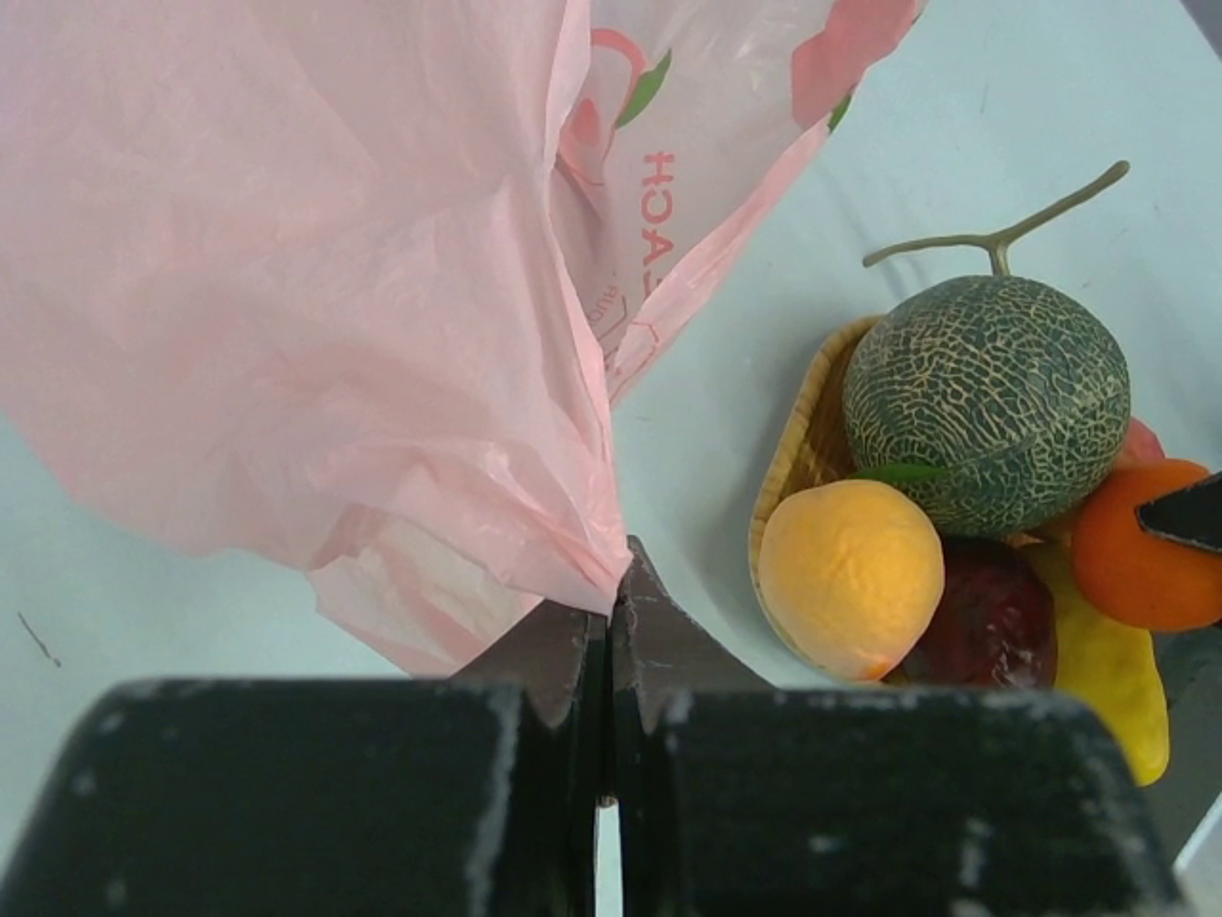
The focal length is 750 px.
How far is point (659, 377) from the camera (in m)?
0.372
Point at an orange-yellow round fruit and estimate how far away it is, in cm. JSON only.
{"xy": [850, 553], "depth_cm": 28.6}
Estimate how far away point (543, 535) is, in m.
0.110
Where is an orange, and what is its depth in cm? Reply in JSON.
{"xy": [1156, 583], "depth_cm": 30.1}
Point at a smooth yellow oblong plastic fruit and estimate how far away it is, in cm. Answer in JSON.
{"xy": [1104, 658], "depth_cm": 33.2}
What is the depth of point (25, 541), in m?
0.279
